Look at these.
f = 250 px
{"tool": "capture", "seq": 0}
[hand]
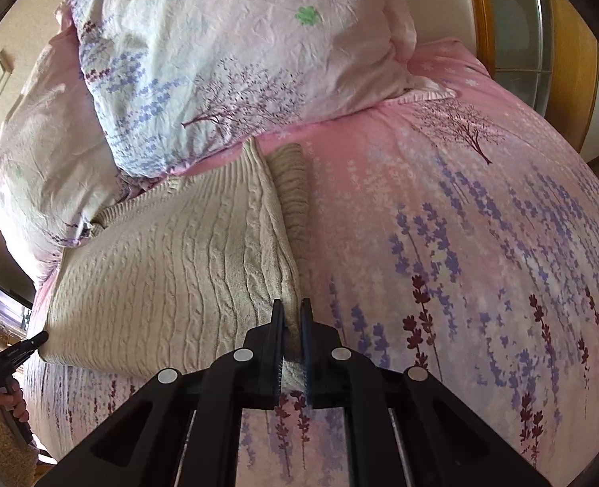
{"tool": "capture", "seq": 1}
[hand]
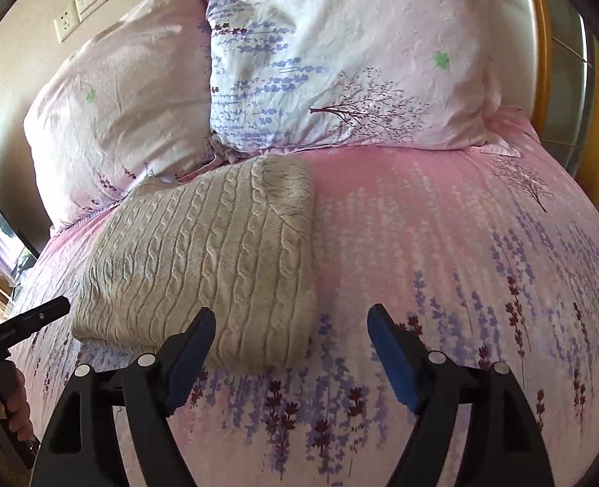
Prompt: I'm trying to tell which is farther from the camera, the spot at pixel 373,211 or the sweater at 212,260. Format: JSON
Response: {"estimate": "spot at pixel 373,211"}

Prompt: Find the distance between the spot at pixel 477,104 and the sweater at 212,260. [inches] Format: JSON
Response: {"estimate_in": 15.2}

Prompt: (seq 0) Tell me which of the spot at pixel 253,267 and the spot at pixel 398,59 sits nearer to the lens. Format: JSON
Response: {"estimate": "spot at pixel 253,267"}

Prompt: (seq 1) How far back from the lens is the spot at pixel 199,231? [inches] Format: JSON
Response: {"estimate_in": 7.3}

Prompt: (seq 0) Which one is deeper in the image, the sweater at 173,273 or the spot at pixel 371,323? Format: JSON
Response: {"estimate": "sweater at 173,273"}

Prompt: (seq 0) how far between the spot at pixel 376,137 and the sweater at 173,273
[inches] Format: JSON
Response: {"estimate_in": 9.0}

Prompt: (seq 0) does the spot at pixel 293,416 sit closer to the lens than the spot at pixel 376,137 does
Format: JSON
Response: {"estimate": true}

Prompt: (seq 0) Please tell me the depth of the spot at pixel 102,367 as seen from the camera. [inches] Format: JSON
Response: {"estimate_in": 6.2}

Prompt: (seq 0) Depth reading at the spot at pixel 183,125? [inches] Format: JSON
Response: {"estimate_in": 9.3}

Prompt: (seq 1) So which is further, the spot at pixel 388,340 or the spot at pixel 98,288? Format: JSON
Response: {"estimate": "spot at pixel 98,288"}

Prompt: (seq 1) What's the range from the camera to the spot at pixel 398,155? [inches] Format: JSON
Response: {"estimate_in": 11.6}

